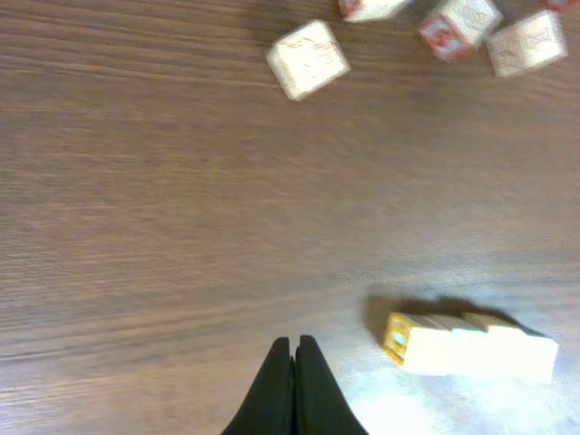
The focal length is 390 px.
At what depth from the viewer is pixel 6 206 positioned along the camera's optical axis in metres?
0.217

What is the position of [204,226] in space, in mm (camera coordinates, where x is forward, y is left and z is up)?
(244, 53, -6)

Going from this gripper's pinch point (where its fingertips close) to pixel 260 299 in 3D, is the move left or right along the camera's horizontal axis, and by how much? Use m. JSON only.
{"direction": "left", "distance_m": 0.020}

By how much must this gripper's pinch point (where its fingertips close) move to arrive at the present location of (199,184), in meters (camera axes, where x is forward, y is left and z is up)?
(0.146, 0.056, 0.054)

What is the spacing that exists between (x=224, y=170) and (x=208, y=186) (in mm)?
14

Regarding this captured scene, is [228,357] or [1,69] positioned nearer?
[1,69]

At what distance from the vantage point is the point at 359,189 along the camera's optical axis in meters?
0.268

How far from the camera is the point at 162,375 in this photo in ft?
0.804

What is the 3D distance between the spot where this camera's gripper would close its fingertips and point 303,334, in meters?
0.177

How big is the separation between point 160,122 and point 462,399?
300 millimetres

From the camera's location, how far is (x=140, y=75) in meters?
0.228

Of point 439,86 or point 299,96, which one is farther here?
point 439,86

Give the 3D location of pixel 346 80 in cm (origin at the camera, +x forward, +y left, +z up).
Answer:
(25.9, -3.7, 9.1)

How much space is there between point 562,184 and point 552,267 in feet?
0.226

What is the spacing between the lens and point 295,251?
260 millimetres

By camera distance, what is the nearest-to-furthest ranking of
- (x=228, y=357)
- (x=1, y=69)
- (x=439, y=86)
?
(x=1, y=69)
(x=228, y=357)
(x=439, y=86)

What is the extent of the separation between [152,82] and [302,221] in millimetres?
124

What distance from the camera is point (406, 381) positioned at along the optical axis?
29.0 centimetres

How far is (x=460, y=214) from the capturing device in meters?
0.290

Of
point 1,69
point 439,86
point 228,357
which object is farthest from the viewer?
point 439,86

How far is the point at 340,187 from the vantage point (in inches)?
10.39

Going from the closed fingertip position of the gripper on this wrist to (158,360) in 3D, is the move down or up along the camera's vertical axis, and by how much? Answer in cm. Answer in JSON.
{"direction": "down", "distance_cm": 5.5}

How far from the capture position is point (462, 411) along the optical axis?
30.6 cm

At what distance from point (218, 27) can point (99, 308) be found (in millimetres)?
182

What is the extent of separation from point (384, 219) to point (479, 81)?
12.5cm

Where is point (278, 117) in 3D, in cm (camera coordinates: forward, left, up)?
(25.0, 0.7, 6.3)

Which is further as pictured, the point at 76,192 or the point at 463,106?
the point at 463,106
